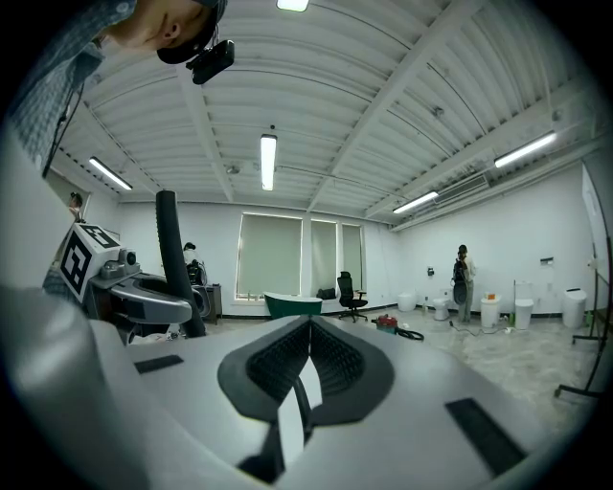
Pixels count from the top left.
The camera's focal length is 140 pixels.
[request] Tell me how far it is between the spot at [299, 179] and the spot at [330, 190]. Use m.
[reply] approximately 0.83 metres
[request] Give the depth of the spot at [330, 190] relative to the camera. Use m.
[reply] approximately 3.19 metres
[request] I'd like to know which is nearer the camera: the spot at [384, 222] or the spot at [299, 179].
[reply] the spot at [299, 179]
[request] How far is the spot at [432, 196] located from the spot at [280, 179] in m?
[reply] approximately 3.16 metres
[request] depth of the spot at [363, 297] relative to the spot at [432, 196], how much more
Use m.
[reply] approximately 1.59 metres
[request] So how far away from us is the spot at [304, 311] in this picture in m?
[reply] approximately 2.79 metres
